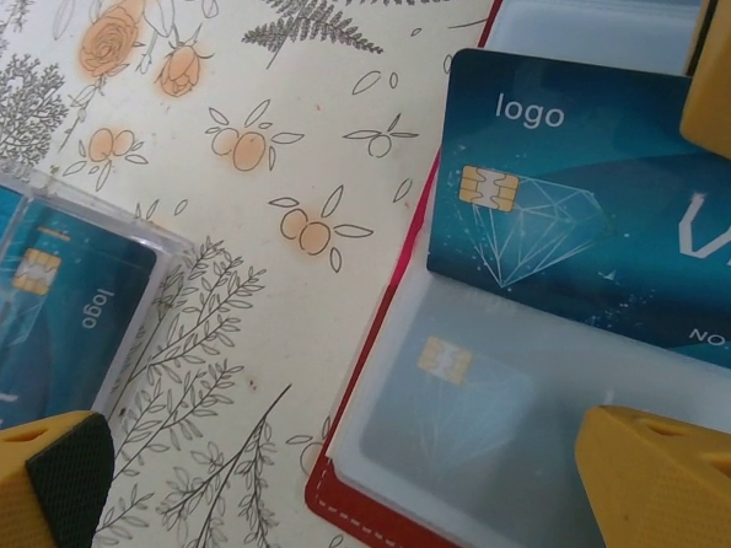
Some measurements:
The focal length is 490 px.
[request] So in this frame, is the gripper off to the right or the left of the blue credit card at (571, 223)?
[reply] left
[request] Toward the blue credit card at (571, 223): must the open red card holder at (367, 517) shift left or right in the frame?
[reply] right
[request] Would the gripper's fingertips be past the blue credit card at (571, 223) after a 1.6 inches push forward?
[reply] yes
[request] In the frame, which way do you look from the open red card holder at (367, 517) to find the blue credit card at (571, 223): down or up?
[reply] up
